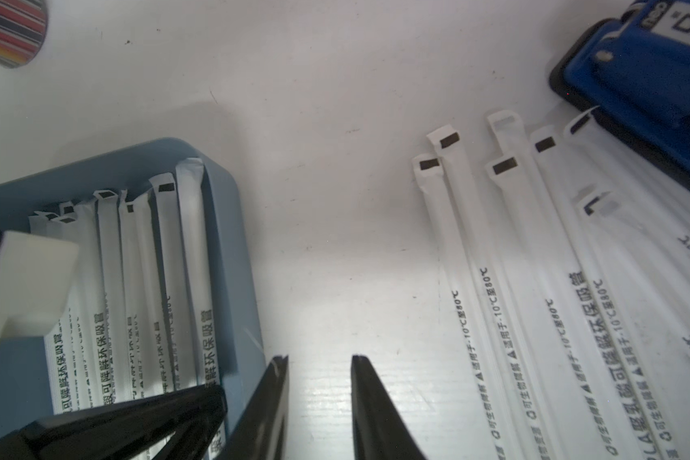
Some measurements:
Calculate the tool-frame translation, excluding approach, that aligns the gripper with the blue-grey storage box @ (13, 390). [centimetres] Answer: 20.4 centimetres left; 9.4 centimetres down
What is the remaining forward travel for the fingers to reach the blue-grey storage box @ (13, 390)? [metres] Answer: 0.052 metres
